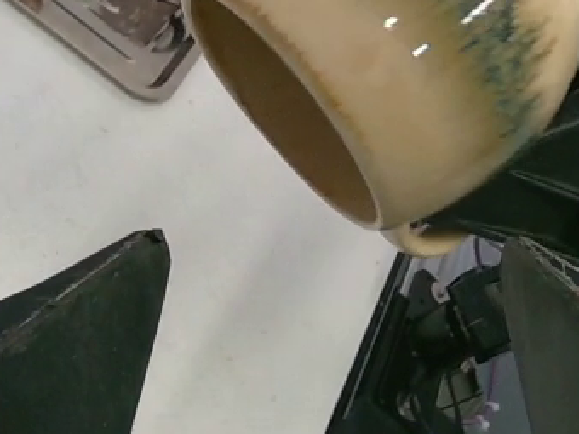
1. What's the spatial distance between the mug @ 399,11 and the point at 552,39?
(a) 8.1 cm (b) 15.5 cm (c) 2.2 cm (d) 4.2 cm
d
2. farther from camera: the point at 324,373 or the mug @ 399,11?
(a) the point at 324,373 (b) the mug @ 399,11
a
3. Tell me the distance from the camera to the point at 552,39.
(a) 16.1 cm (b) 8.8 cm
a
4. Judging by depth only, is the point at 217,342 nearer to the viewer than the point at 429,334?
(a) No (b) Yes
b
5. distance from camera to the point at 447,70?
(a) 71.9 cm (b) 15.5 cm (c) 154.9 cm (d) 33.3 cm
b
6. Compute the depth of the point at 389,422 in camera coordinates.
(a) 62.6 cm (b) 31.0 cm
a
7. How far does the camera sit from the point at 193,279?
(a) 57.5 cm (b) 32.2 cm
a
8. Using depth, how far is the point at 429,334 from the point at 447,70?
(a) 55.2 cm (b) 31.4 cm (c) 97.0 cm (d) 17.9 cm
a
